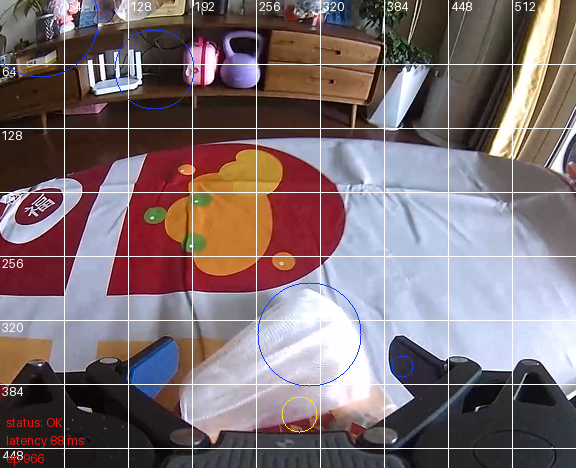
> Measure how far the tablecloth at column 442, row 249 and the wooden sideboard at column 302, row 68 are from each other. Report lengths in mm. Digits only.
1260
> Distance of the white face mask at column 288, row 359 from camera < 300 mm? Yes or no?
Yes
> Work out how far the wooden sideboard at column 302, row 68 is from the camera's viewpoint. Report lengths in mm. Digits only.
1325
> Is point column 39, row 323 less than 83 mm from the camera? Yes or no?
No
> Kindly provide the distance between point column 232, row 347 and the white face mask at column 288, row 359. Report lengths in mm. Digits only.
33
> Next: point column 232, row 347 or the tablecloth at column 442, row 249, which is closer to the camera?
point column 232, row 347
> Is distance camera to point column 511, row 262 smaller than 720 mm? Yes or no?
Yes
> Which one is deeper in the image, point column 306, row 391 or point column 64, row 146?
point column 64, row 146
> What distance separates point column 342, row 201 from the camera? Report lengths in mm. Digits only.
338
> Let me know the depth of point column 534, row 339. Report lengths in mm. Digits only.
244
